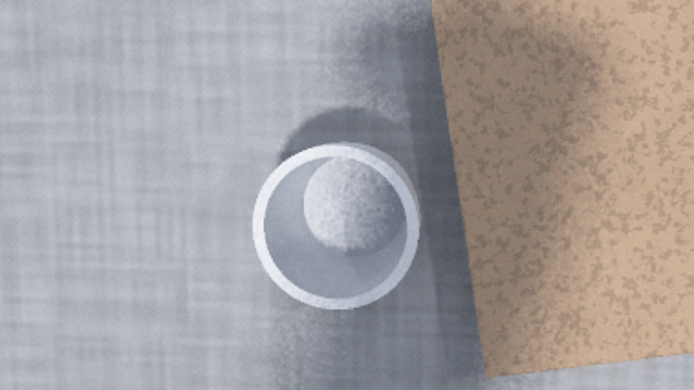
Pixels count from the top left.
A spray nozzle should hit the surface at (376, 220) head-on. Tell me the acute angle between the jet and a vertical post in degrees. 0°
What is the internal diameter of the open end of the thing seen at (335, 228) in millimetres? 55 mm
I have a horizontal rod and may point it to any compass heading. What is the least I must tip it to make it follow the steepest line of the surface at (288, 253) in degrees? 86°
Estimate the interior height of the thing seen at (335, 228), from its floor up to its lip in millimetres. 51 mm
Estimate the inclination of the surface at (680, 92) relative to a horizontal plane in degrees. 0°
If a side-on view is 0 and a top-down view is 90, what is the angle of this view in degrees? 77°
